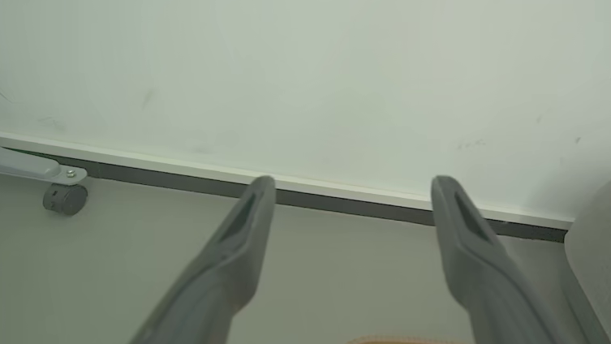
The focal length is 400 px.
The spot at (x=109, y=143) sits 72cm from the camera.
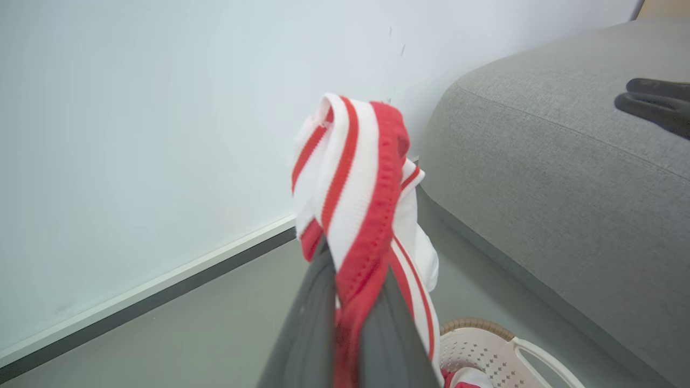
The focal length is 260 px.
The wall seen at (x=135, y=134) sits 33cm from the camera.
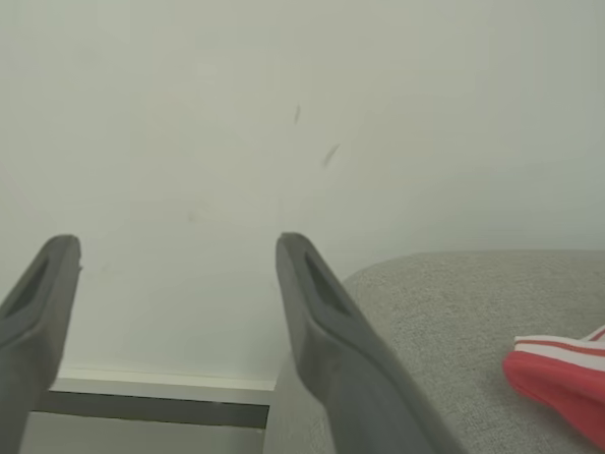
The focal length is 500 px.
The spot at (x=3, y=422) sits 7cm from the camera.
